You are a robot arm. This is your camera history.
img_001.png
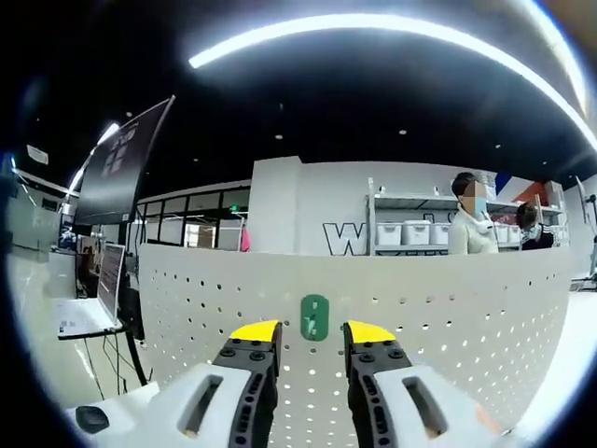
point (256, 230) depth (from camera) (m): 2.72
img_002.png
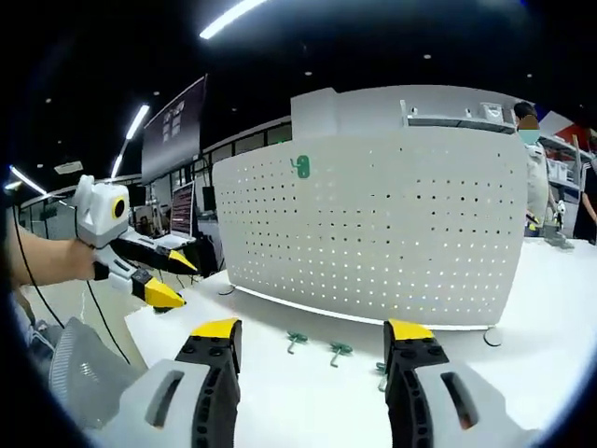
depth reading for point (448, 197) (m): 0.25
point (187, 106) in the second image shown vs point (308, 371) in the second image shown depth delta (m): 0.29
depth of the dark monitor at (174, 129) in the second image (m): 0.59
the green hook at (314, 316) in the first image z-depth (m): 0.16
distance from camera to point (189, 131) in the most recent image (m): 0.56
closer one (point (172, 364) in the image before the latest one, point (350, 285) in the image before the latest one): point (350, 285) in the image before the latest one
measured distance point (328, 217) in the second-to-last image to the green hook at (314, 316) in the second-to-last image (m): 2.64
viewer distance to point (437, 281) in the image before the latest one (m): 0.14
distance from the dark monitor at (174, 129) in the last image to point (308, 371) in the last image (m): 0.91
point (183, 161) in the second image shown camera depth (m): 0.60
